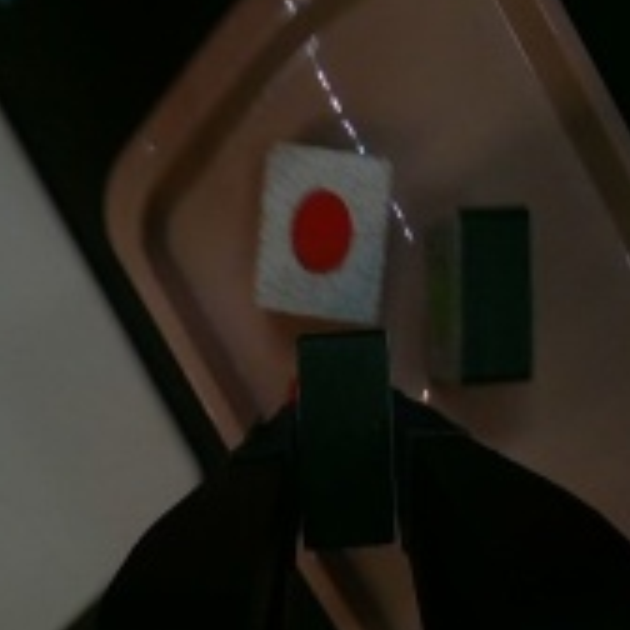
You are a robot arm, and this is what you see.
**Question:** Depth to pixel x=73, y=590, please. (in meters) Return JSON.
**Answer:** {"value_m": 0.195}

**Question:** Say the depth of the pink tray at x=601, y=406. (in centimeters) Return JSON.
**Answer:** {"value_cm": 20.2}

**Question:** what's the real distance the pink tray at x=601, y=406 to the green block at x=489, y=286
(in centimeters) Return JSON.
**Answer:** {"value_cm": 6.8}

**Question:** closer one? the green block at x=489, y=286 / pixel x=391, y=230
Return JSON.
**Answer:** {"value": "green block at x=489, y=286"}

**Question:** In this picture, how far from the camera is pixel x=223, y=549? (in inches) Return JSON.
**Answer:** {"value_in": 3.2}

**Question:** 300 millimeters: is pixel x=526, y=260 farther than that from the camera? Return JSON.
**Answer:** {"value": false}

